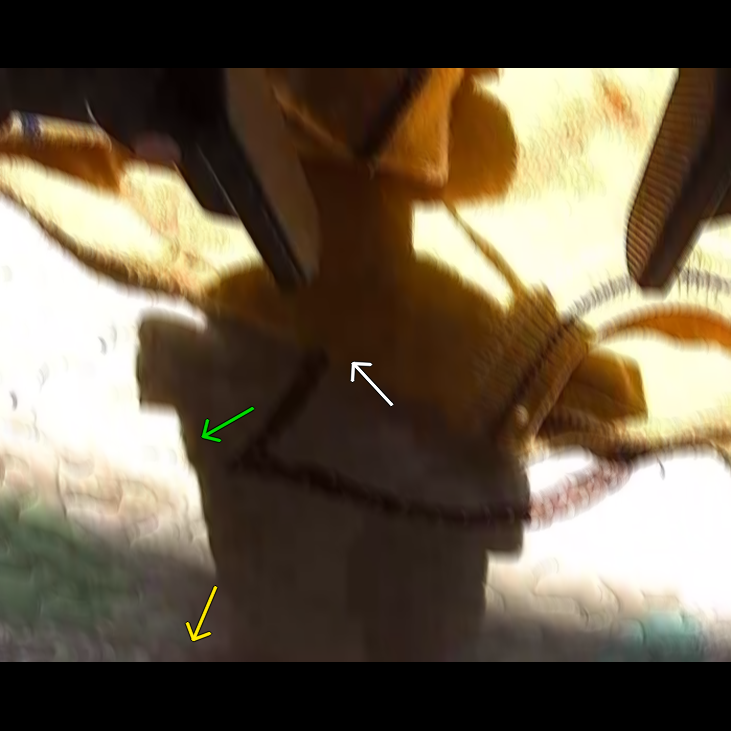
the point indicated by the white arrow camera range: 16.6cm
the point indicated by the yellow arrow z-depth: 22.1cm
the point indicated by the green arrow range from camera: 18.1cm
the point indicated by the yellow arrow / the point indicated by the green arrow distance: 9.2cm
